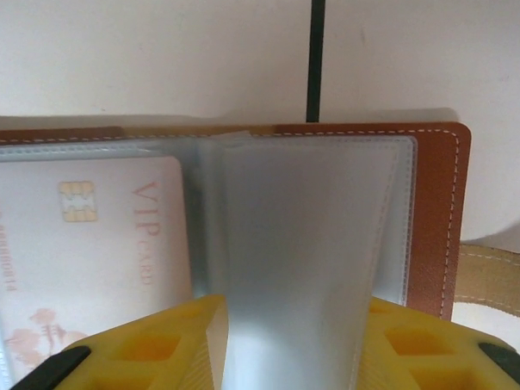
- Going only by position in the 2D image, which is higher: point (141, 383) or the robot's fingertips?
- The robot's fingertips.
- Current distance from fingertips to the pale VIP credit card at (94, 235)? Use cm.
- Approx. 5.7 centimetres.
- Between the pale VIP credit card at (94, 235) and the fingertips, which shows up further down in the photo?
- The fingertips.
